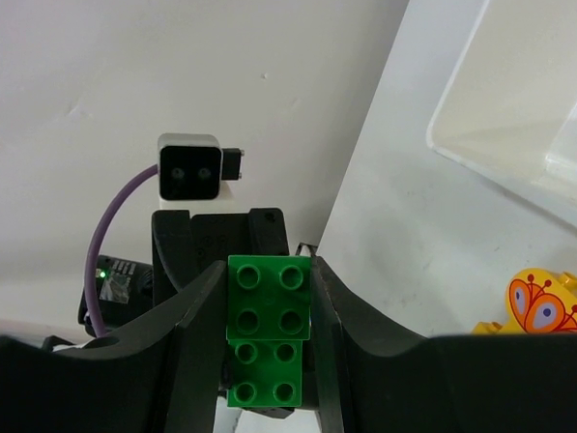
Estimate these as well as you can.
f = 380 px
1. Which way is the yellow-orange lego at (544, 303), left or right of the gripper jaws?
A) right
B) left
A
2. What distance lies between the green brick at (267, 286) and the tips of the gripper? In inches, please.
0.3 in
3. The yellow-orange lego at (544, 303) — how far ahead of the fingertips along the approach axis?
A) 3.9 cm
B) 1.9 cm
B
